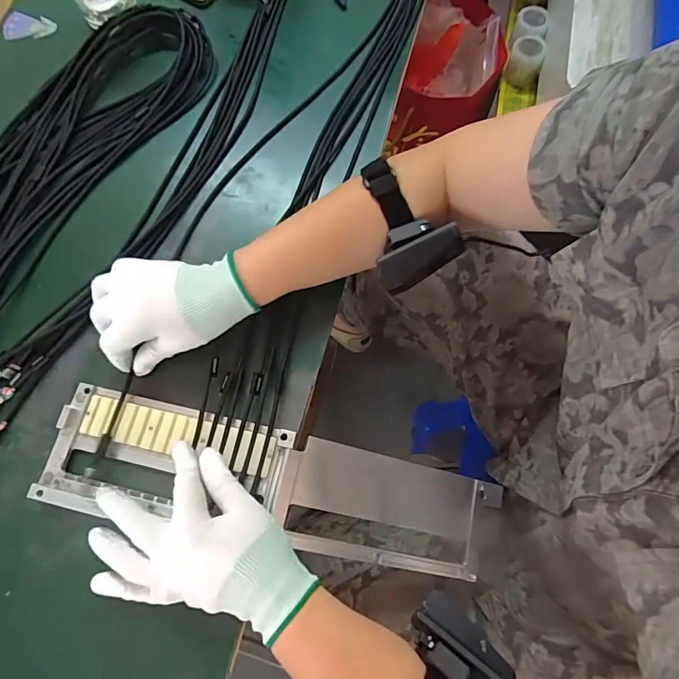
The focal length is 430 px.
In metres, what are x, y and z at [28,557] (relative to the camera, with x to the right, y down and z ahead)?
(-0.253, 0.177, 0.350)

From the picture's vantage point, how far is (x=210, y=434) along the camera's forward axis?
1.204 ft

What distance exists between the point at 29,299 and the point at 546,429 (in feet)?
1.732

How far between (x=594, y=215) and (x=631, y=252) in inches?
1.65

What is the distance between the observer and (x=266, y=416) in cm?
37.5

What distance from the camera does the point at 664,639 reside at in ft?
0.733

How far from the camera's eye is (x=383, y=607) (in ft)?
1.560

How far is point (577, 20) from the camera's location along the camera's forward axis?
57.8 cm

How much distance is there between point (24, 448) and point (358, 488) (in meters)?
0.296

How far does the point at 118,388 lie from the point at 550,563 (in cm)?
41.8

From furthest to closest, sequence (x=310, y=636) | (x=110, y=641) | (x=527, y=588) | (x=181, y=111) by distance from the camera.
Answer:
(x=181, y=111), (x=527, y=588), (x=110, y=641), (x=310, y=636)

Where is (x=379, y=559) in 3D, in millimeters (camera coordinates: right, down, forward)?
(34, 187, 367)

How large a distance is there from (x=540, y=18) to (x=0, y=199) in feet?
2.657

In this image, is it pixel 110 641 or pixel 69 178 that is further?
pixel 69 178

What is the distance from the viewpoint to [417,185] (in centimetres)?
34.7

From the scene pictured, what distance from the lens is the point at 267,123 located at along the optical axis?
0.470 m

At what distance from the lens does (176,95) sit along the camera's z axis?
1.602ft

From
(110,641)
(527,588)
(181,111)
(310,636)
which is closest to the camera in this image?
(310,636)

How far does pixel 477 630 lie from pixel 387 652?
21.7 cm

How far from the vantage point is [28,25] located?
522 mm

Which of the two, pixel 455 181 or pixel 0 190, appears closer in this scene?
pixel 455 181

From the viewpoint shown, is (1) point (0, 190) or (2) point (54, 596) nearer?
(2) point (54, 596)

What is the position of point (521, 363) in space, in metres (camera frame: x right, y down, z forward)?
(0.195, 0.025, 0.461)
